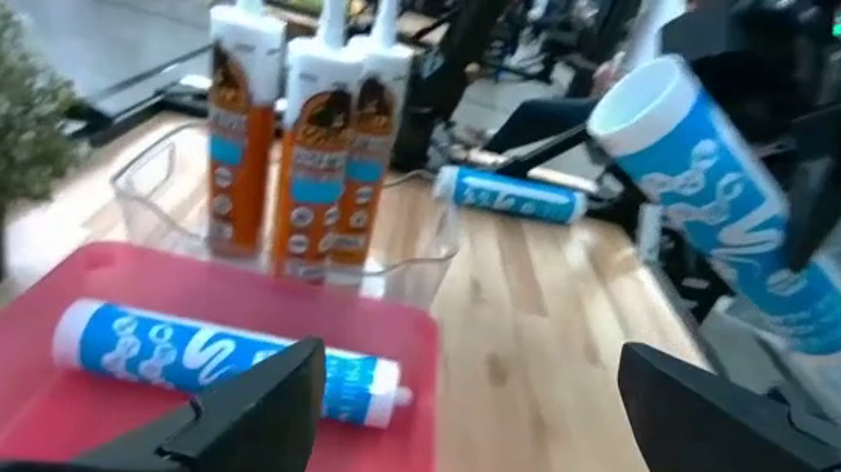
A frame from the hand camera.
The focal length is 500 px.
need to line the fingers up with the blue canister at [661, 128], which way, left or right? right
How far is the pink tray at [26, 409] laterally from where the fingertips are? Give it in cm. 26.6 centimetres left
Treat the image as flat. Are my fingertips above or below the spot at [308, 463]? above
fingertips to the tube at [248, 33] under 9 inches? no
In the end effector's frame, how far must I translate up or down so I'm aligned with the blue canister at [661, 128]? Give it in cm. 4.4 centimetres up
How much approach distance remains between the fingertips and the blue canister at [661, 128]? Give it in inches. 5.7 inches
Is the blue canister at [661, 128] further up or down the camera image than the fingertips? up
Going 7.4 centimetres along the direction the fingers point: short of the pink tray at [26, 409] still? yes
